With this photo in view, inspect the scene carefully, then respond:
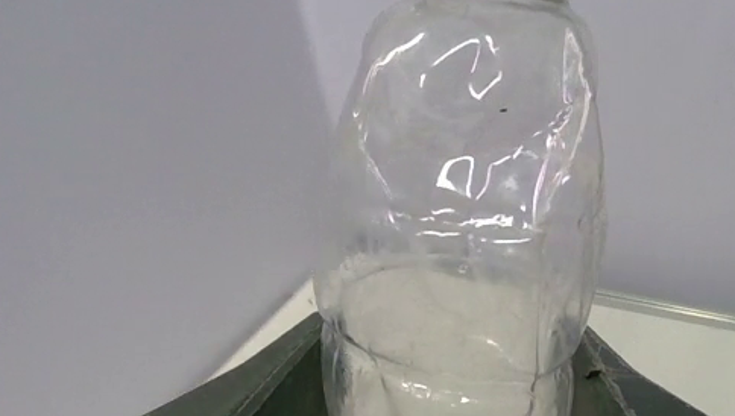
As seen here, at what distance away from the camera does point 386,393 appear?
4.17 inches

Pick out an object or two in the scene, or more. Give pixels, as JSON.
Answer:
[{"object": "clear unlabelled bottle", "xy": [462, 263]}]

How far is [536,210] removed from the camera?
0.320 ft

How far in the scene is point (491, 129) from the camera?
9.8cm

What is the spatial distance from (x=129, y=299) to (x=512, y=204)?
29.91 inches

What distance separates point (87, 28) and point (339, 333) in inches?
27.26

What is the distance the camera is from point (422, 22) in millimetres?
101

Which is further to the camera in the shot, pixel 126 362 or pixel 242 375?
pixel 126 362

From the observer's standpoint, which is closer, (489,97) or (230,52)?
(489,97)

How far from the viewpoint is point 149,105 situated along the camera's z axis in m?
0.787

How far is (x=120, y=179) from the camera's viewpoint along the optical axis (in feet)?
2.515

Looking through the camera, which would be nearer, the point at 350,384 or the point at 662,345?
the point at 350,384

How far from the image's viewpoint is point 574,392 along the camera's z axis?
4.25 inches

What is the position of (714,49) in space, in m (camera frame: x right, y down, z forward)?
(0.372, -0.172, 0.667)

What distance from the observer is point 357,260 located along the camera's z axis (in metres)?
0.105

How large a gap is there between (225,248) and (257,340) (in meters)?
0.142

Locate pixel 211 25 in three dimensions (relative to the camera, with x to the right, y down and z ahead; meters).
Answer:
(-0.182, -0.218, 0.845)

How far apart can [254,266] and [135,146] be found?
9.77 inches
